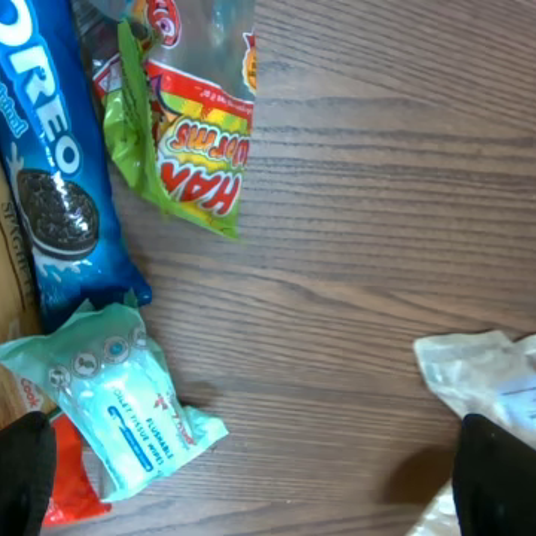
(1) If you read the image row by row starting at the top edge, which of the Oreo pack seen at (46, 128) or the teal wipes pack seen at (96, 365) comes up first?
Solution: the Oreo pack
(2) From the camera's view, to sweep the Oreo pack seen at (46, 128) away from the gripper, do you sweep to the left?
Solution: yes
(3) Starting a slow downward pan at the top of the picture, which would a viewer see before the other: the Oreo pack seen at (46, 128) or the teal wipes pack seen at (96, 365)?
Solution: the Oreo pack
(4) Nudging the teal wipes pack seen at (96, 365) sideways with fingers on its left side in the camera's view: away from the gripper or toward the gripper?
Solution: toward the gripper
